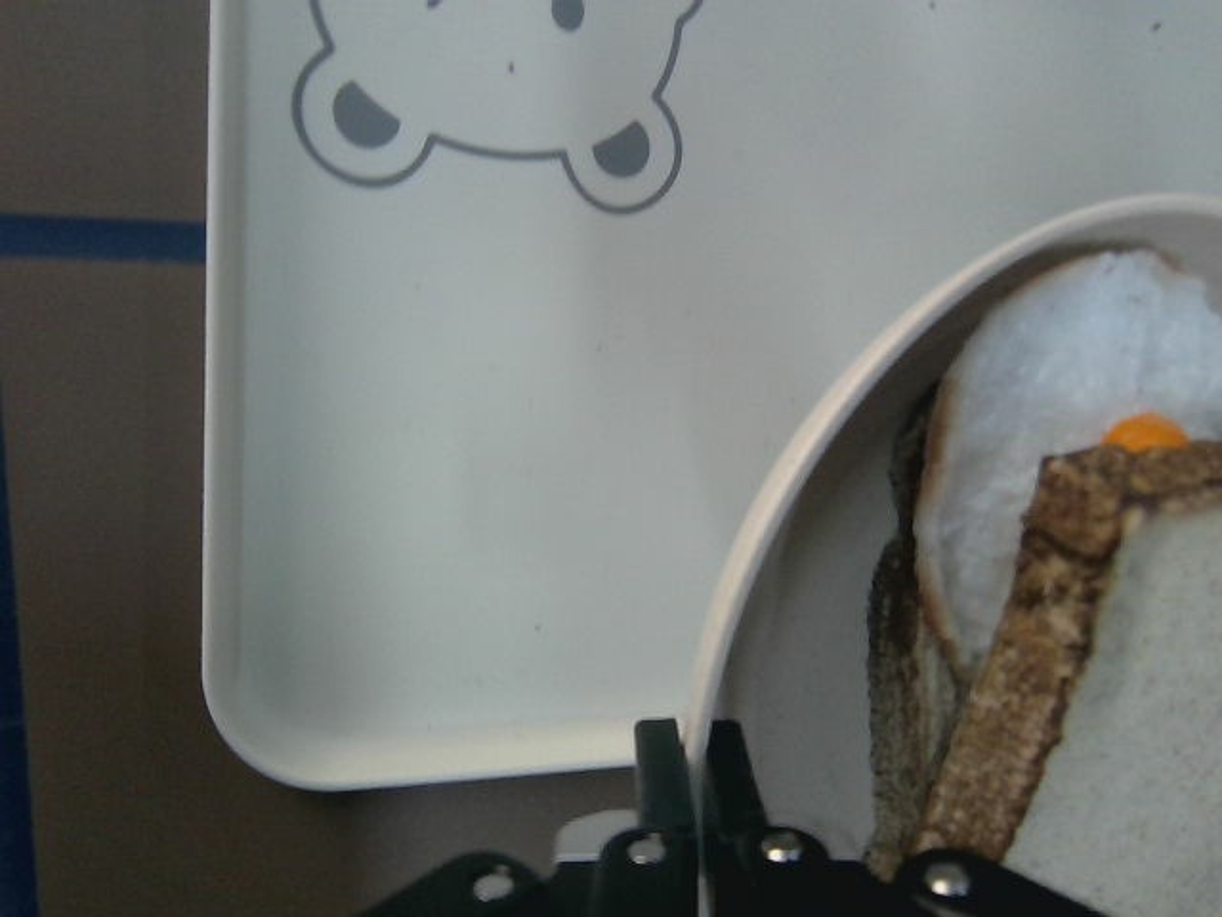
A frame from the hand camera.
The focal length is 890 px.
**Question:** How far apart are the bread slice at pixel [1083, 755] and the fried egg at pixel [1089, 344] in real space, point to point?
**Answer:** 82 millimeters.

